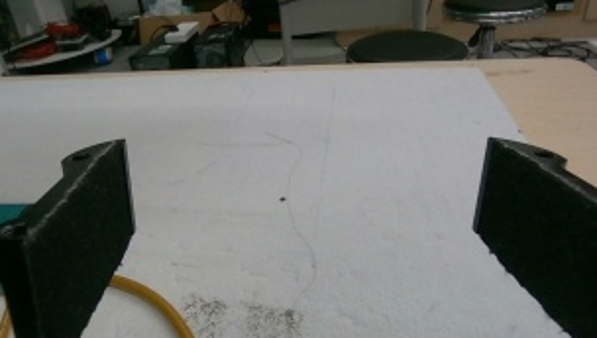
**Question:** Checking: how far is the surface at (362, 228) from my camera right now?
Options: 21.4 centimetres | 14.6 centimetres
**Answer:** 21.4 centimetres

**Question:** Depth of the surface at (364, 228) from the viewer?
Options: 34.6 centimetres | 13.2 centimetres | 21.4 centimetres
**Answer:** 21.4 centimetres

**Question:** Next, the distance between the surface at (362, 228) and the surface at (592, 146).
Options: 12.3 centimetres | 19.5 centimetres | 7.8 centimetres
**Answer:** 19.5 centimetres

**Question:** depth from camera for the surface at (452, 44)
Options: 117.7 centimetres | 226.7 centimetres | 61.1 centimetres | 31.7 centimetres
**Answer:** 117.7 centimetres

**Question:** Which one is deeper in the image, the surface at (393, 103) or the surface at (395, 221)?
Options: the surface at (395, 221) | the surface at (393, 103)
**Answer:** the surface at (393, 103)

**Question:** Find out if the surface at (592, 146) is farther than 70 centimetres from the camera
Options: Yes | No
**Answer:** No

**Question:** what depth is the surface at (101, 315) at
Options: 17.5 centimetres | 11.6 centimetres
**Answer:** 17.5 centimetres

